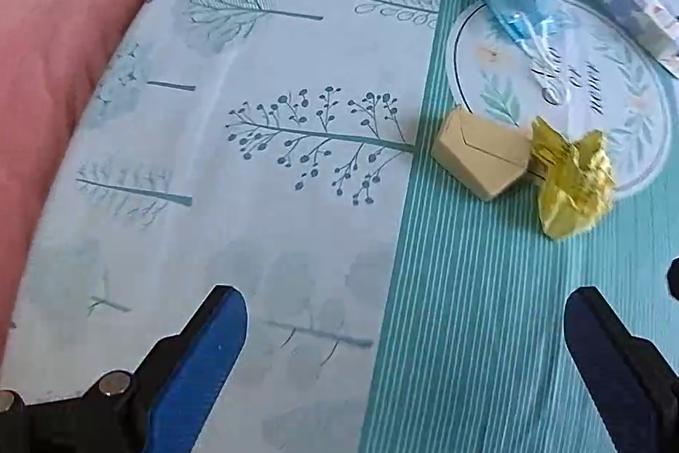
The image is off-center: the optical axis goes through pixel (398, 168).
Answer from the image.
Using the camera axes x right, y down, z forward, what are the x, y, z coordinates of the blue face mask in inches?
(3.5, -5.1, 12.5)

quick one: x, y, z of the crumpled yellow wrapper from the camera in inches? axes x right, y down, z forward.
(4.0, 0.3, 9.9)

